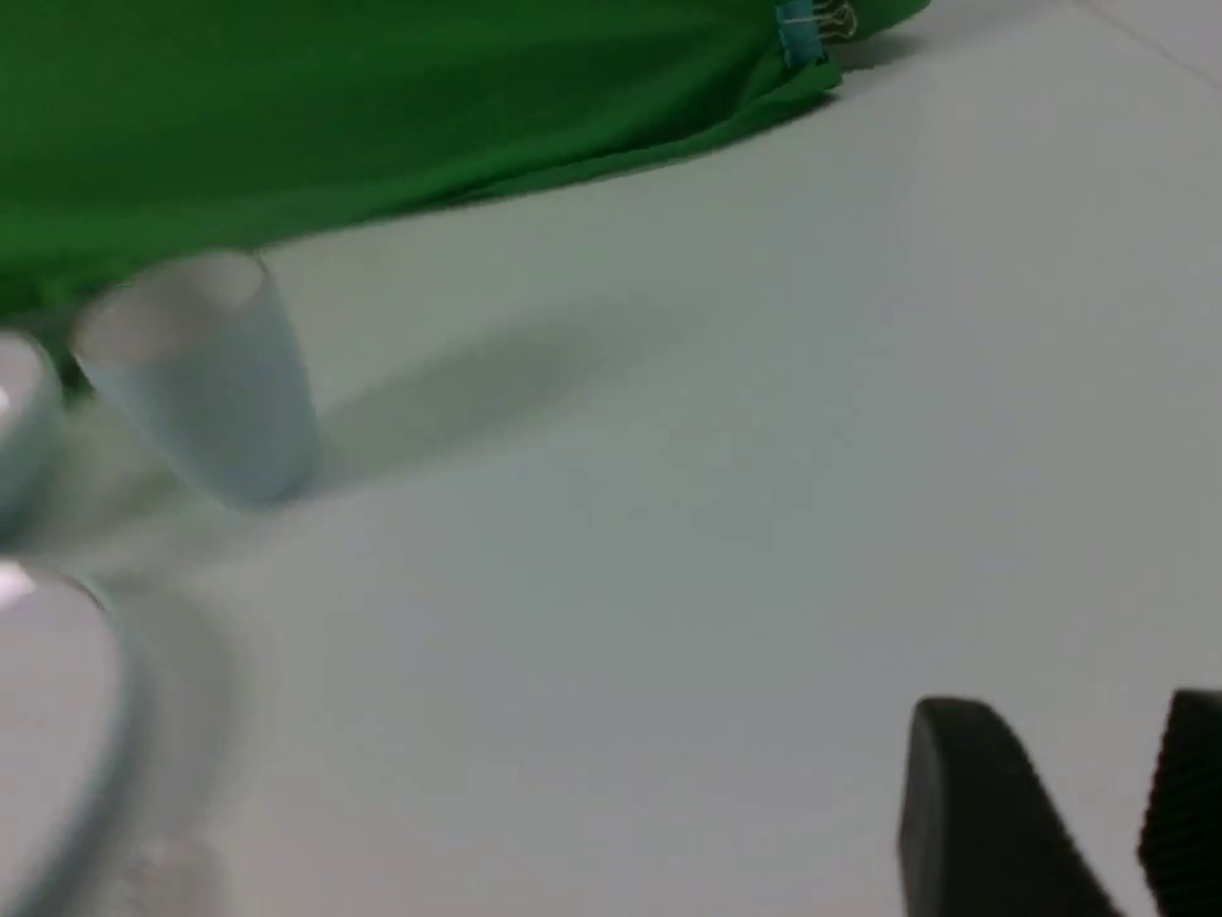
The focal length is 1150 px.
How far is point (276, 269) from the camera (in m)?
0.686
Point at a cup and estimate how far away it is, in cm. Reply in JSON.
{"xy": [210, 382], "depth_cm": 39.5}
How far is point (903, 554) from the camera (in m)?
0.339
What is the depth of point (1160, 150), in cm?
46.7
